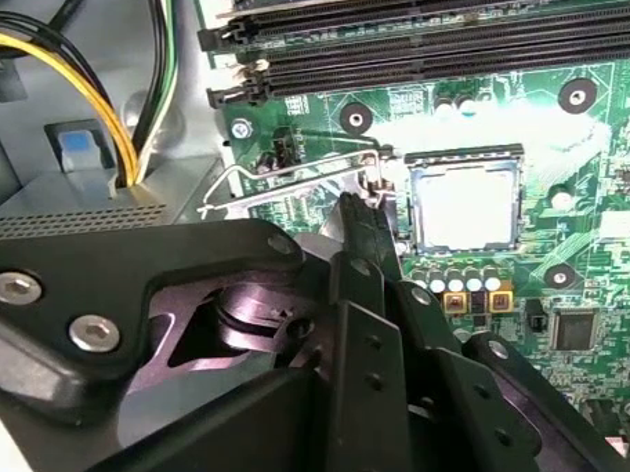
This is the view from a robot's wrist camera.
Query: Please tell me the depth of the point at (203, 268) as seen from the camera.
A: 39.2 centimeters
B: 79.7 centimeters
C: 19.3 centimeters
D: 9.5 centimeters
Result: D
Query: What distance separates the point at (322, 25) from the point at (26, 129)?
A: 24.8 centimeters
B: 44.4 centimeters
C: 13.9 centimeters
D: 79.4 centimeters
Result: C
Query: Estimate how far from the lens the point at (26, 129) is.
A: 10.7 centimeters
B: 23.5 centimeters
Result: B
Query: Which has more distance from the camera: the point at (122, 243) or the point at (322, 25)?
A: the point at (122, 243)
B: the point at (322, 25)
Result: B
